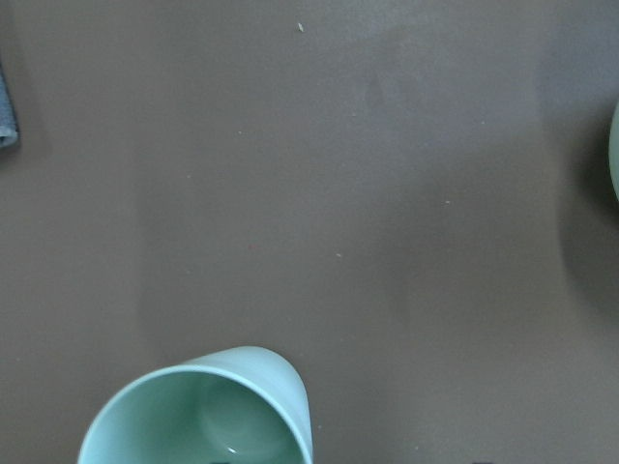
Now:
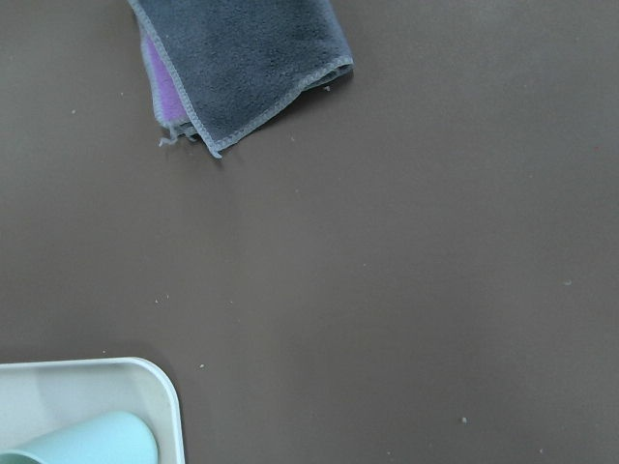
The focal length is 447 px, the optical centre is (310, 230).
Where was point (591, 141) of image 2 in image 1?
[247, 239]
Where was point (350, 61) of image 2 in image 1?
[8, 133]
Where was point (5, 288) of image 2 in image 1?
out of view
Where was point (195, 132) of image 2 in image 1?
out of view
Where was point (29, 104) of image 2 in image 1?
out of view
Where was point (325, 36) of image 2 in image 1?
out of view
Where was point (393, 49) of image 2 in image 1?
[63, 122]
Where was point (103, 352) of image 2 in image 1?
out of view
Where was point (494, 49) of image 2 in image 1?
[162, 134]
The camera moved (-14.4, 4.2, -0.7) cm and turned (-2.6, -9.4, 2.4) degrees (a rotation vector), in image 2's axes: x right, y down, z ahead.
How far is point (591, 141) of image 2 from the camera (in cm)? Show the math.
Match in image 1: (247, 239)
Lens distortion: small
Without the rotation = (247, 239) rotated by (2.6, 9.4, -2.4) degrees = (321, 220)
Disparity in x = 321 − 591 = -270 px
Pixels from centre = 321 − 310 = 11 px
Depth = (focal length × move right − pixels from centre × move ahead) ÷ disparity = (447 × (-14.4) − 11 × (-0.7)) ÷ (-270) = (-6436.8 − (-7.7)) ÷ (-270) = -6429.1 ÷ (-270) = 23.8 cm
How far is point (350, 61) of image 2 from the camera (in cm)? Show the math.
Match in image 1: (8, 133)
Lens distortion: small
Without the rotation = (8, 133) rotated by (2.6, 9.4, -2.4) degrees = (99, 132)
Disparity in x = 99 − 350 = -251 px
Pixels from centre = 99 − 310 = -211 px
Depth = (focal length × move right − pixels from centre × move ahead) ÷ disparity = (447 × (-14.4) − (-211) × (-0.7)) ÷ (-251) = (-6436.8 − 147.7) ÷ (-251) = -6584.5 ÷ (-251) = 26.2 cm
